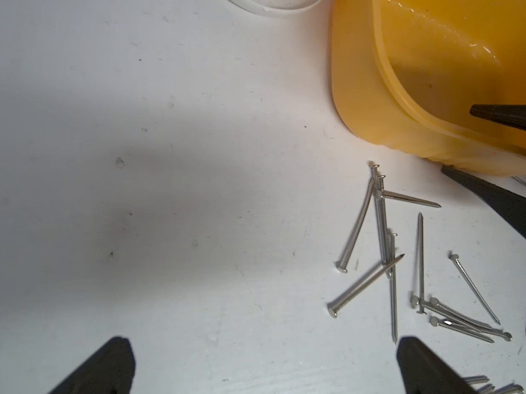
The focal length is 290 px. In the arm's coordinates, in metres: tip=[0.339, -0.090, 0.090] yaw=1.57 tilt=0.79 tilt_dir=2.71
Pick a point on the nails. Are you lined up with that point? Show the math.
Nails: pixel (421, 256)
Spot straight below the gripper: (216, 311)
Error right in the picture ≈ 0.163 m
Error up in the picture ≈ 0.029 m
Picture right, in the arm's axes = (cos(yaw), sin(yaw)) = (cos(1.57), sin(1.57)) = (0.001, 1.000)
Picture up, in the arm's axes = (-sin(yaw), cos(yaw)) = (-1.000, 0.001)
Move = error right * picture right + error up * picture up = 0.163 * (0.001, 1.000) + 0.029 * (-1.000, 0.001) = (-0.029, 0.163) m
Target = tip + move = (0.339, -0.090) + (-0.029, 0.163) = (0.310, 0.073) m
Distance to move = sqrt((-0.029)^2 + 0.163^2) = 0.166 m
Lined up (within 0.02 m)? 0.166 >= 0.02, so no
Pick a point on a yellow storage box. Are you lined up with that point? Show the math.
Yellow storage box: pixel (358, 84)
Spot straight below the gripper: (216, 311)
Error right in the picture ≈ 0.080 m
Error up in the picture ≈ 0.131 m
Picture right, in the arm's axes = (cos(yaw), sin(yaw)) = (cos(1.57), sin(1.57)) = (0.001, 1.000)
Picture up, in the arm's axes = (-sin(yaw), cos(yaw)) = (-1.000, 0.001)
Move = error right * picture right + error up * picture up = 0.080 * (0.001, 1.000) + 0.131 * (-1.000, 0.001) = (-0.131, 0.080) m
Target = tip + move = (0.339, -0.090) + (-0.131, 0.080) = (0.208, -0.010) m
Distance to move = sqrt((-0.131)^2 + 0.080^2) = 0.153 m
Lined up (within 0.02 m)? 0.153 >= 0.02, so no
